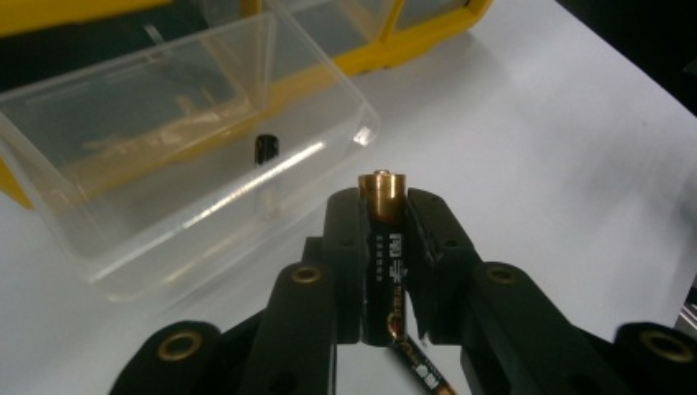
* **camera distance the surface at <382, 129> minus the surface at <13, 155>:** 173 mm
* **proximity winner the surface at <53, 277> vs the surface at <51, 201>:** the surface at <51, 201>
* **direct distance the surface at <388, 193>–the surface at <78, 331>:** 181 mm
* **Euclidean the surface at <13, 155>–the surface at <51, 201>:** 17 mm
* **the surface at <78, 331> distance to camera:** 176 mm
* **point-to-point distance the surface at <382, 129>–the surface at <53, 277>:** 226 mm
